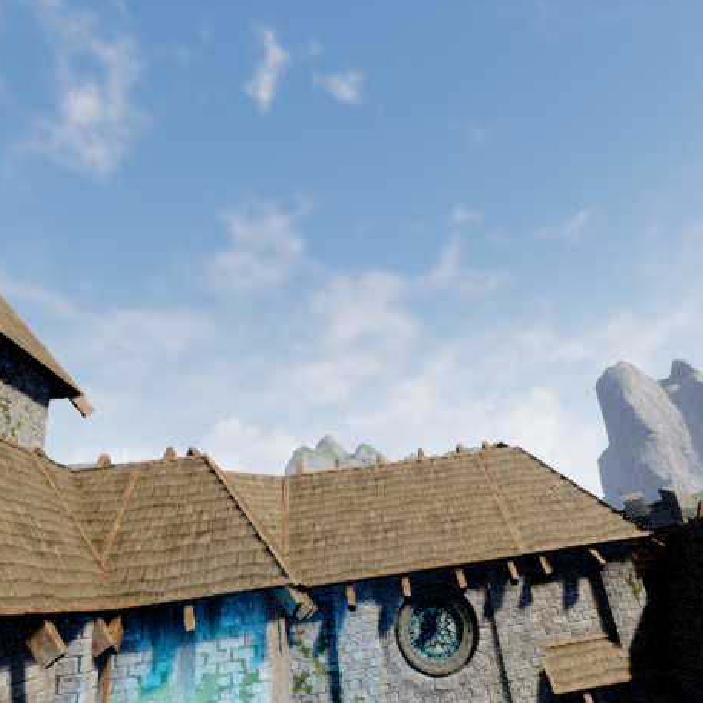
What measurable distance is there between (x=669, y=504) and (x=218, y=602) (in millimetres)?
33177

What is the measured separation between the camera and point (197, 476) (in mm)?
11266

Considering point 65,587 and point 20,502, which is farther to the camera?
point 20,502

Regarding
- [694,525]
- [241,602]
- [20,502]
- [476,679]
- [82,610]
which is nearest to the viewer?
[82,610]

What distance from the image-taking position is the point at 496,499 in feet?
42.9

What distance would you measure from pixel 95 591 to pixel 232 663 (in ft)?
8.68

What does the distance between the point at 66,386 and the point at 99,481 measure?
12.7ft

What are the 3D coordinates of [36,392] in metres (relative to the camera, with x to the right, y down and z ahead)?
(-8.15, 1.17, 13.42)

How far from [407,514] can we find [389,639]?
3.05 m

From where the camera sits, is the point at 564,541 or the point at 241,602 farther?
the point at 564,541

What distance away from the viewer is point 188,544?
31.5 ft

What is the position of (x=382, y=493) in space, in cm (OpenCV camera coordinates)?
(95, 412, 1367)

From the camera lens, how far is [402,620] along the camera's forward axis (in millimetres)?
11339

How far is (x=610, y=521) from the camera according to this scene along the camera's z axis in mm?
12164

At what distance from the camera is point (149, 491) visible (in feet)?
35.8

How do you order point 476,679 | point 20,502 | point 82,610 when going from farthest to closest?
1. point 476,679
2. point 20,502
3. point 82,610

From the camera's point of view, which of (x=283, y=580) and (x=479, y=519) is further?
(x=479, y=519)

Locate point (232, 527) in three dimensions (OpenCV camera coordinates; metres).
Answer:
(-2.36, 3.62, 9.89)

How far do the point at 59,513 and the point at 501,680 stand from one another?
33.2 feet

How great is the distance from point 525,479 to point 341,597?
616 cm

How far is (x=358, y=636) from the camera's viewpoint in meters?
11.0

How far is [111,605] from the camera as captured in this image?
27.1ft

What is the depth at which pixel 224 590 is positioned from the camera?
8580 millimetres
